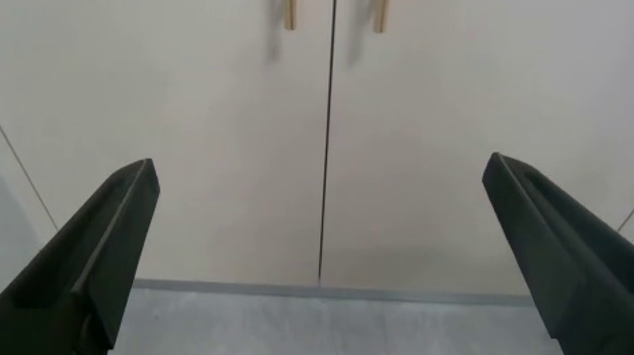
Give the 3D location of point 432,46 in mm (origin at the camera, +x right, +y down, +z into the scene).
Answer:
(112, -127, 442)

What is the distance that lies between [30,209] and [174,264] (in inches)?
8.49

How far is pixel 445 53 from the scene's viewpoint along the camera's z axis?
0.448 meters

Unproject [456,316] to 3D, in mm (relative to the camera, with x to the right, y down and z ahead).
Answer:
(253, 254, 811)

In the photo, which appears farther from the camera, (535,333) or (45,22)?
(535,333)

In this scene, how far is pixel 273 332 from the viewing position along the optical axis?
0.772 m

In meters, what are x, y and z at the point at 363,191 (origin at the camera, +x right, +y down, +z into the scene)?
(0.058, 0.019, 0.575)

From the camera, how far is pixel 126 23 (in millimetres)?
418

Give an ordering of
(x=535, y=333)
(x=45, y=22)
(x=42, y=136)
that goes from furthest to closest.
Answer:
(x=535, y=333), (x=42, y=136), (x=45, y=22)

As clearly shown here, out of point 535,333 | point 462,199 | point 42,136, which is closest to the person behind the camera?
point 42,136

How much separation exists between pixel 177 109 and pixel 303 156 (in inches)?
6.11

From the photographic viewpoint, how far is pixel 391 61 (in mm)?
452

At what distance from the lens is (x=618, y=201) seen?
0.585m

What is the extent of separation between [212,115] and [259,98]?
5.9cm

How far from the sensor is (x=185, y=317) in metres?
0.783

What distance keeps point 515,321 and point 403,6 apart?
637 millimetres

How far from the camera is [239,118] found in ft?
1.624

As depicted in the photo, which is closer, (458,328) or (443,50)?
(443,50)

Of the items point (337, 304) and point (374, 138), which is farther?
point (337, 304)

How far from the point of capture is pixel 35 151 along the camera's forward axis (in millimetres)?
517

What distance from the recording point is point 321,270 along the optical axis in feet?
2.260

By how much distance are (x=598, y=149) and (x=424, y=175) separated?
19.7cm

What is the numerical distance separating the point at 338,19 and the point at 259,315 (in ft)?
1.831
